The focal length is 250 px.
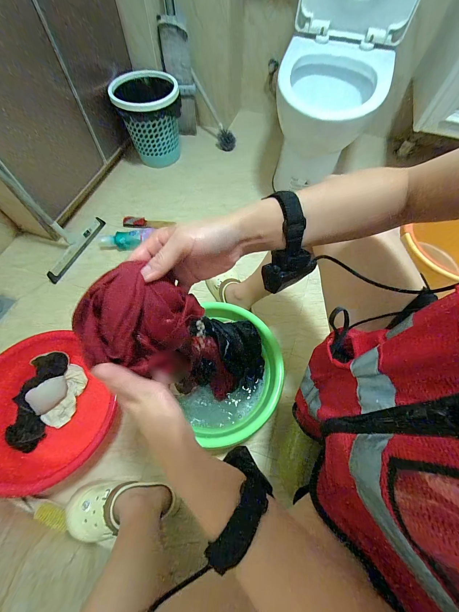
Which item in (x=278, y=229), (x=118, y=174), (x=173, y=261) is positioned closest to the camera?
(x=173, y=261)

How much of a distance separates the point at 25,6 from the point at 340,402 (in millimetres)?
1207

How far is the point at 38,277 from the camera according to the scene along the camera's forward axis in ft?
2.98

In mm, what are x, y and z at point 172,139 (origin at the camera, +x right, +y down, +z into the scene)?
(-246, -720, 1078)

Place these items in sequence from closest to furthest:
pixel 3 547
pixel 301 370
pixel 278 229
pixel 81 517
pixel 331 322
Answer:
1. pixel 278 229
2. pixel 331 322
3. pixel 3 547
4. pixel 81 517
5. pixel 301 370

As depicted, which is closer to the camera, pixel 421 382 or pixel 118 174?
pixel 421 382

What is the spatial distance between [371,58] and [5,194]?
4.371 feet

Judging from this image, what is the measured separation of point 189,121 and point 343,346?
1.26 metres

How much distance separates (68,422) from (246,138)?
4.264ft

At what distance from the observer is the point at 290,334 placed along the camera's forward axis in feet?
2.69

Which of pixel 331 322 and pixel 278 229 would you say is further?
pixel 331 322

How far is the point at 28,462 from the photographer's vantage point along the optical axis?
63.8 cm

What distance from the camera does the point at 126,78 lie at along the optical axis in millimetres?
995

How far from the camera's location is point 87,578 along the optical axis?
47.0 cm

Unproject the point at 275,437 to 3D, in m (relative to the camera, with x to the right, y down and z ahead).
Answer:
(0.127, 0.365, 0.691)

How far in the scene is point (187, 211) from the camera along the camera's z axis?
107.4cm

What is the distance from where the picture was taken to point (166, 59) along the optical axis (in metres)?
1.01

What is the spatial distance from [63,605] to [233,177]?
145.4 centimetres

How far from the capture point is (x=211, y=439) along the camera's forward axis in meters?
0.56

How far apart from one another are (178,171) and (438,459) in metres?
1.33

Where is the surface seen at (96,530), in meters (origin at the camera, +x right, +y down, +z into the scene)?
(-0.293, 0.494, 0.548)

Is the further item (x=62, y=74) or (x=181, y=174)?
(x=181, y=174)

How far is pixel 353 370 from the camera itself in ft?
1.05
